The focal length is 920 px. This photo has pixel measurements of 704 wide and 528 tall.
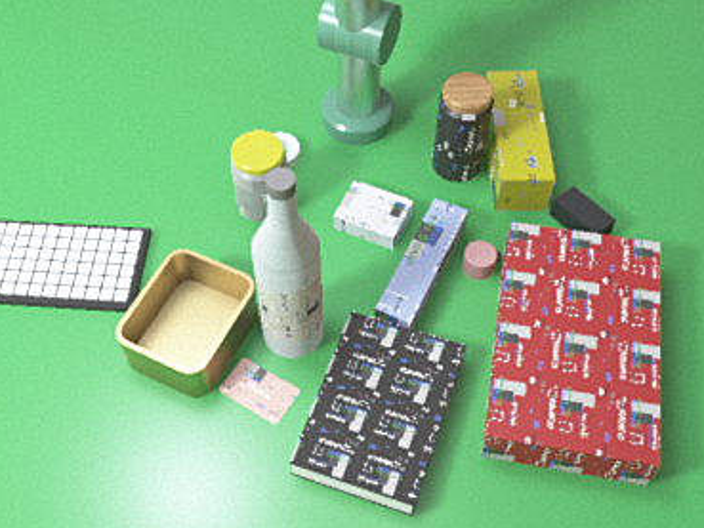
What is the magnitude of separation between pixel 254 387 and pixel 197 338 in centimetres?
10.2

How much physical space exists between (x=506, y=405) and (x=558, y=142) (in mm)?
467

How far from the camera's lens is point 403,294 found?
1.15 meters

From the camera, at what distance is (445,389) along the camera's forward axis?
3.543 ft

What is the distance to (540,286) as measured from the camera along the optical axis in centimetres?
113.2

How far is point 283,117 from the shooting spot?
4.492 ft

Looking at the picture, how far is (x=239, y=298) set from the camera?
117.7 centimetres

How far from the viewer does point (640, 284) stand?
1.13 m

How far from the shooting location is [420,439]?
1.04 meters

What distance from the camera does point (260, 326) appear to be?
1163 millimetres

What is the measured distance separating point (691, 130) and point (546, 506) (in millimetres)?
625

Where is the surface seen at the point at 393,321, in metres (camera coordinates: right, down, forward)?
(0.052, 0.072, 1.138)

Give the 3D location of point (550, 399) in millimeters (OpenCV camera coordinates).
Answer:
(224, 154, 1045)
